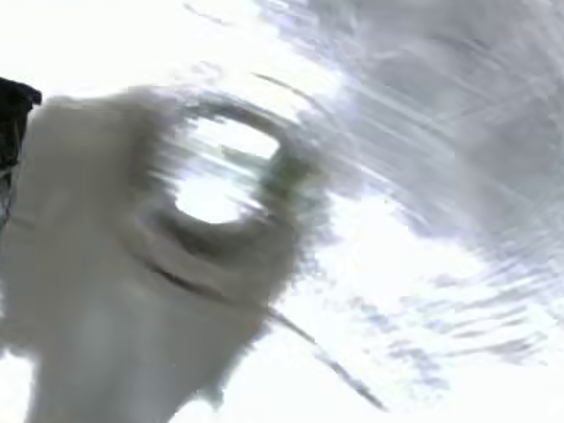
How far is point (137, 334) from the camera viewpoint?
453 millimetres

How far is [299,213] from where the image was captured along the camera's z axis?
480 millimetres

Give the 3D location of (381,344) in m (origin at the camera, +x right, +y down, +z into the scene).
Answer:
(0.051, 0.068, 0.476)

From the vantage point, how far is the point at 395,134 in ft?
1.627

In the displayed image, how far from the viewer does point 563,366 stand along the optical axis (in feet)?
1.601

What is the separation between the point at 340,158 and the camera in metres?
0.488

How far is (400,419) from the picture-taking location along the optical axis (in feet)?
1.544

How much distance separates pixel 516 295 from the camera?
1.614ft

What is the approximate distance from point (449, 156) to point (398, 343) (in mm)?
102

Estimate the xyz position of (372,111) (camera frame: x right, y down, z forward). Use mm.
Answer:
(48, -51, 495)

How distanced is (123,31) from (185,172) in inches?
3.07

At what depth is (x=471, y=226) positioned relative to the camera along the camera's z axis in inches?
19.46

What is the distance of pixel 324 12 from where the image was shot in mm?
498

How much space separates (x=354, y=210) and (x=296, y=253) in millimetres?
38

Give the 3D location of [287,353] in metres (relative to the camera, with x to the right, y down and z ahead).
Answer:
(0.004, 0.071, 0.467)

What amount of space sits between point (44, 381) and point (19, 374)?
12mm
